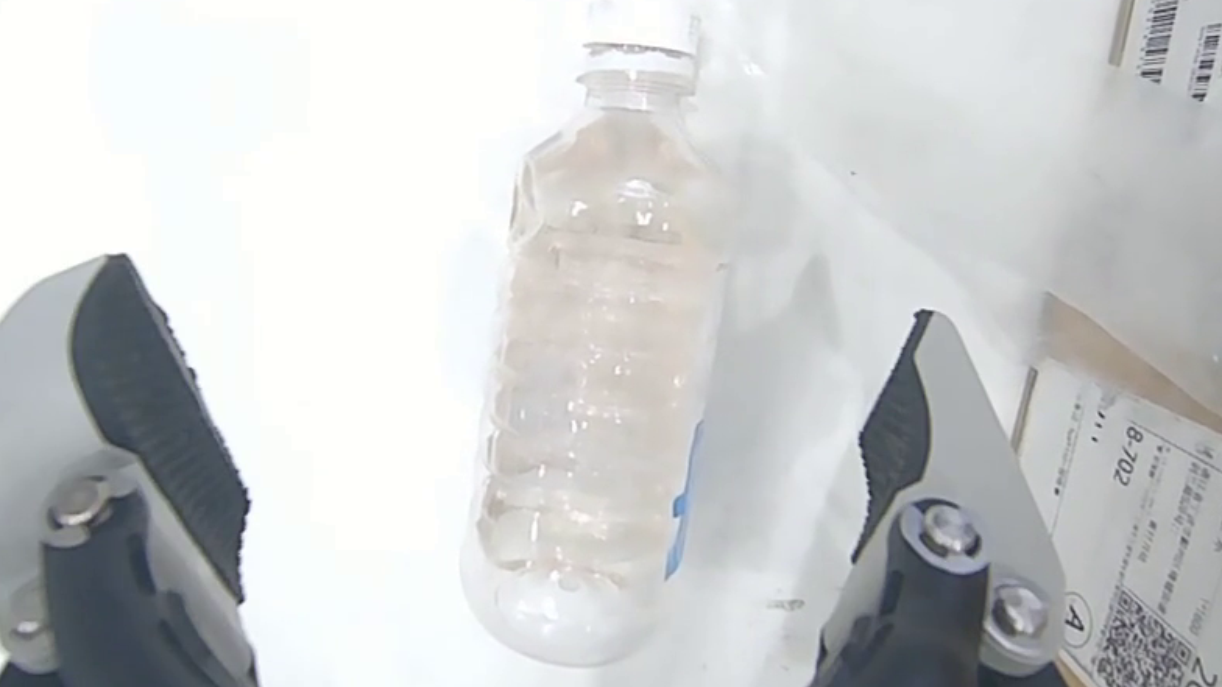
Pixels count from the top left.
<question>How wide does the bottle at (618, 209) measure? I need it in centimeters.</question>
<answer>Probably around 5.7 cm.</answer>
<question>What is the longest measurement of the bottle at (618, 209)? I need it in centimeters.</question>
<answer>Roughly 17.6 cm.</answer>
